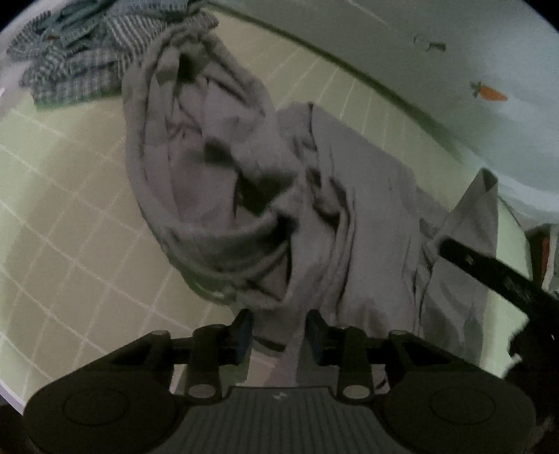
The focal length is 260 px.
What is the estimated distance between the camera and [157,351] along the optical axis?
0.08 metres

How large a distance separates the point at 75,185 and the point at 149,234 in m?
0.09

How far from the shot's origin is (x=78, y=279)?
149 millimetres

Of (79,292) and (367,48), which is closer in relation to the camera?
(79,292)

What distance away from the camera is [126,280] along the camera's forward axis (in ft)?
0.54

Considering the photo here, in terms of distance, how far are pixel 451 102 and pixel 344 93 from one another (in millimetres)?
208

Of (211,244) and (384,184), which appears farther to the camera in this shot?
(384,184)

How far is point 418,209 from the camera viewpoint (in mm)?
274

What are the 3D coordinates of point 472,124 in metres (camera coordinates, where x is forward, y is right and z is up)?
(0.354, 0.382, 0.250)

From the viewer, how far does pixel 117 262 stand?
165mm

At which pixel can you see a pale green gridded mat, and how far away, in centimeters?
(63,217), 15.6 centimeters

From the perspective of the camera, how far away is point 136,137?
17.8 cm

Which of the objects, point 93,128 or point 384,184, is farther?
point 384,184

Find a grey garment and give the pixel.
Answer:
(335, 210)

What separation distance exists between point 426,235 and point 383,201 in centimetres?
7.9

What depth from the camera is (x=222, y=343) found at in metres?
0.09

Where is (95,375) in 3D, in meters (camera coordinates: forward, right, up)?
(0.054, -0.053, -0.036)

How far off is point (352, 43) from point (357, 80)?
7.3 centimetres

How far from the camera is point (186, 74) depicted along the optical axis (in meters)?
0.23

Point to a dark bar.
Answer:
(489, 276)
